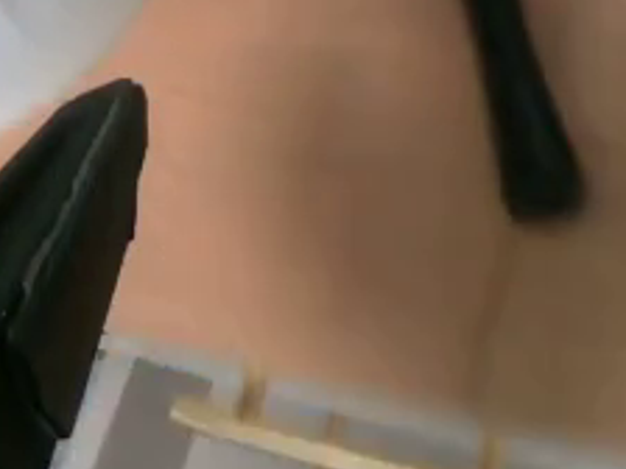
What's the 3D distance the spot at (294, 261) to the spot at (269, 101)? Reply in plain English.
5.5 cm

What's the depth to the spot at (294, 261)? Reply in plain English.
Its depth is about 27.2 cm.

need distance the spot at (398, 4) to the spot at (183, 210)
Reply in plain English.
I'd say 9.9 cm.

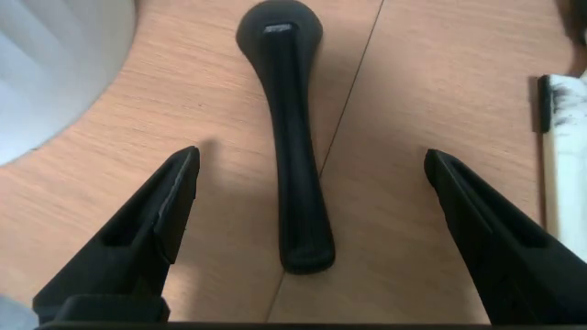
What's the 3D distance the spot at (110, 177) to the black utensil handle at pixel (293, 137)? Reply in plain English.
10.4 cm

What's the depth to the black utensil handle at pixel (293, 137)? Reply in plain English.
Its depth is about 14.6 cm.

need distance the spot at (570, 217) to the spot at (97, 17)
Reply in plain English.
I'd say 24.8 cm.

